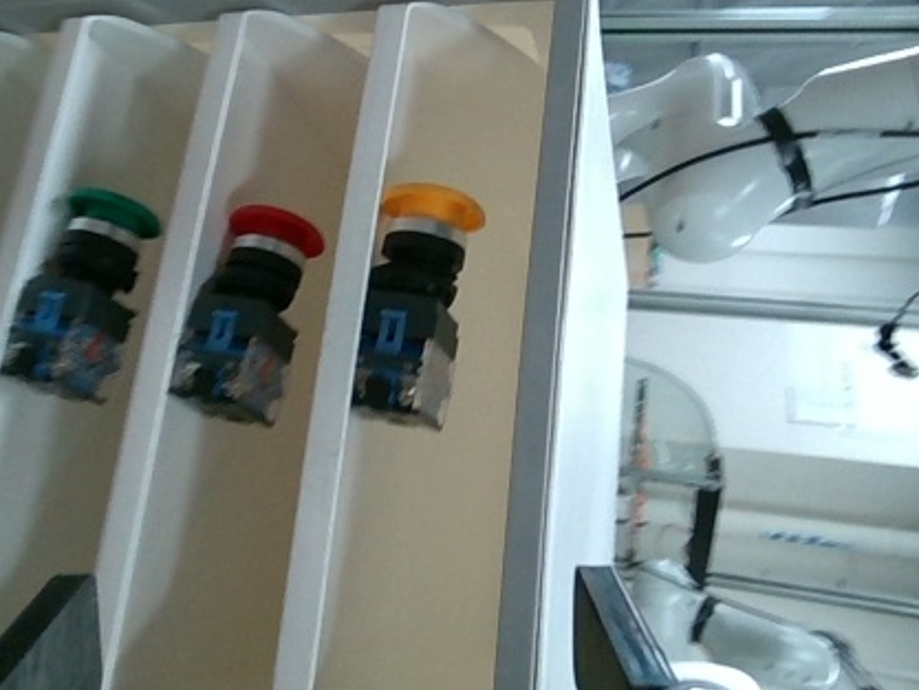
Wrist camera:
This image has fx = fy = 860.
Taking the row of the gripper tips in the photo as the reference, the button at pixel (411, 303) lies above it.
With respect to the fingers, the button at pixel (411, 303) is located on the right.
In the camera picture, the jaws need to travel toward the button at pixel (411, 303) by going up.
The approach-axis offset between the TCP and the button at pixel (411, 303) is 11.9 cm.
